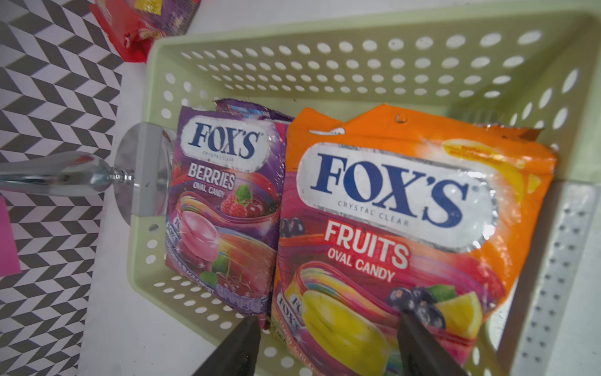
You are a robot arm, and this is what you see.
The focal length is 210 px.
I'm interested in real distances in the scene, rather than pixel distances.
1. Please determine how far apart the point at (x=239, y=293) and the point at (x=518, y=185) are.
17.0cm
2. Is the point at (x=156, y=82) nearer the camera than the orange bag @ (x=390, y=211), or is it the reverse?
The orange bag @ (x=390, y=211)
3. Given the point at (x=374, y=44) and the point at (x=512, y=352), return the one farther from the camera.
The point at (x=374, y=44)
